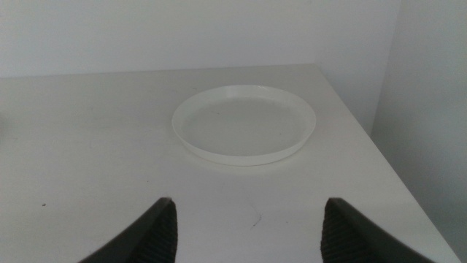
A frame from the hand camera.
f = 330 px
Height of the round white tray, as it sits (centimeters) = 1.7
